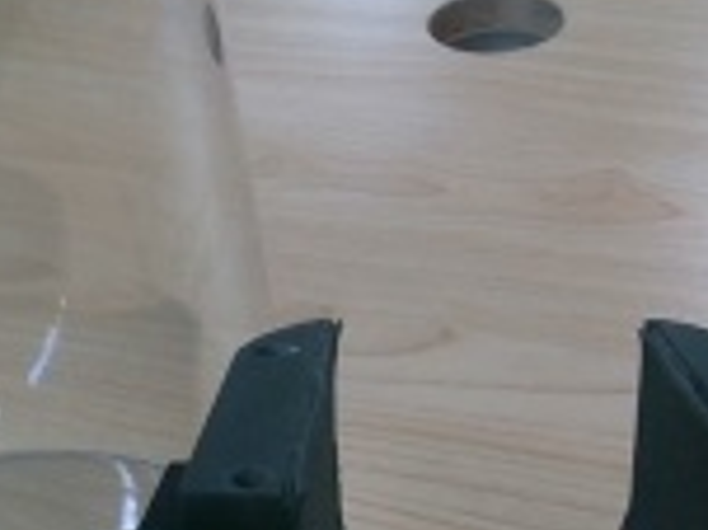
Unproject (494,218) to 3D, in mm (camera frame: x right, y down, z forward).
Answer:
(40, -13, 286)

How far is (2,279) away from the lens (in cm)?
29.4

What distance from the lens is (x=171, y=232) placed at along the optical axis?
11.83 inches

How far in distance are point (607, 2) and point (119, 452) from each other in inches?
9.75

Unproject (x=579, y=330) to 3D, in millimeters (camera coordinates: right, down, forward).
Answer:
(55, 16, 247)

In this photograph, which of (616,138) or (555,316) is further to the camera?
(616,138)

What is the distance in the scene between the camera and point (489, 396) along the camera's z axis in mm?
235

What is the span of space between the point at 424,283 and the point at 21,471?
4.31 inches

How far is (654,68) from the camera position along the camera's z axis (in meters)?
0.338

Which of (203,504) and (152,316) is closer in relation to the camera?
(203,504)

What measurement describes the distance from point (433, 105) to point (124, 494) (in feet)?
0.554

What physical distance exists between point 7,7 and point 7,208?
0.494 ft

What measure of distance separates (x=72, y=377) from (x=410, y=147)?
125mm

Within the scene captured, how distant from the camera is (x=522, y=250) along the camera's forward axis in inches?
10.79

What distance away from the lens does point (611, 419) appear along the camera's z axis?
0.736 feet

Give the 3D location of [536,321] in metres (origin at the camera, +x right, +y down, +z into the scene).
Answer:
(0.046, 0.014, 0.252)

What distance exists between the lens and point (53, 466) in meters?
0.236

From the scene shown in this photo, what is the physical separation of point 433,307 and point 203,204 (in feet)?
0.282

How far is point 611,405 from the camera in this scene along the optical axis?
22.7cm

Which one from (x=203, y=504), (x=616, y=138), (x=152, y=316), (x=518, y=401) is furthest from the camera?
(x=616, y=138)

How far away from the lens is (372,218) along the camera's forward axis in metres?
0.294

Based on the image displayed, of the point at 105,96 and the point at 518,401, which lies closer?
the point at 518,401

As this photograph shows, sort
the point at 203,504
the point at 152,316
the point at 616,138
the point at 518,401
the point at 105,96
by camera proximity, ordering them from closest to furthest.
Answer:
the point at 203,504 → the point at 518,401 → the point at 152,316 → the point at 616,138 → the point at 105,96
